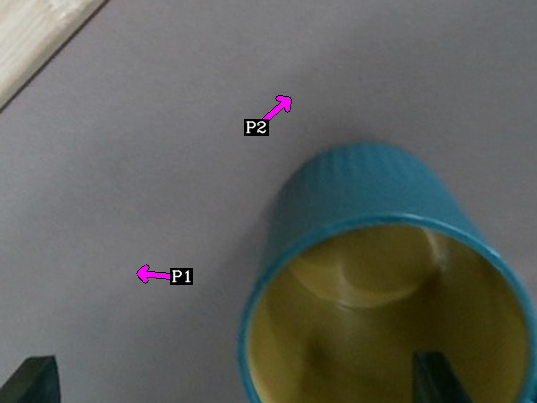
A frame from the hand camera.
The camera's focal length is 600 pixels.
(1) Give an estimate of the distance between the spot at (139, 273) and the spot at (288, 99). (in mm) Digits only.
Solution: 100
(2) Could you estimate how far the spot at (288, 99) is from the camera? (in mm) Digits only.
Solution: 238
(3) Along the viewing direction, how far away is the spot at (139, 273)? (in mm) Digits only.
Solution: 266
